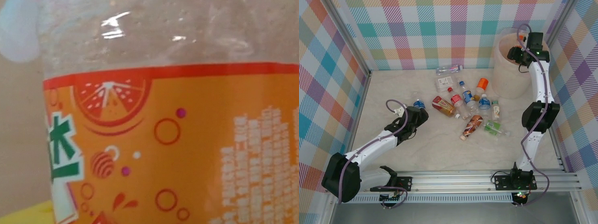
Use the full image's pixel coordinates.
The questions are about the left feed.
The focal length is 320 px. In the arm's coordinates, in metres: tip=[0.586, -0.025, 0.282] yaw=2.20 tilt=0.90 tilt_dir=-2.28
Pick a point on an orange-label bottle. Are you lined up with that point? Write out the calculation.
Orange-label bottle: pixel (178, 160)
Spot straight below the gripper: (194, 207)
Error right in the picture: about 0.009 m (as if seen from straight overhead; perspective puts the point's pixel left of the landing spot)
Error up in the picture: about 0.006 m
Picture right, in the arm's axes = (cos(yaw), sin(yaw)) = (cos(2.20), sin(2.20)) = (-0.589, 0.808)
Picture up, in the arm's axes = (-sin(yaw), cos(yaw)) = (-0.808, -0.589)
Move = error right * picture right + error up * picture up = 0.009 * (-0.589, 0.808) + 0.006 * (-0.808, -0.589) = (-0.010, 0.004) m
New position = tip + move = (0.586, -0.025) + (-0.010, 0.004) = (0.576, -0.021) m
Length of the move = sqrt((-0.010)^2 + 0.004^2) = 0.011 m
Lined up (within 0.02 m)? 0.011 < 0.02, so yes
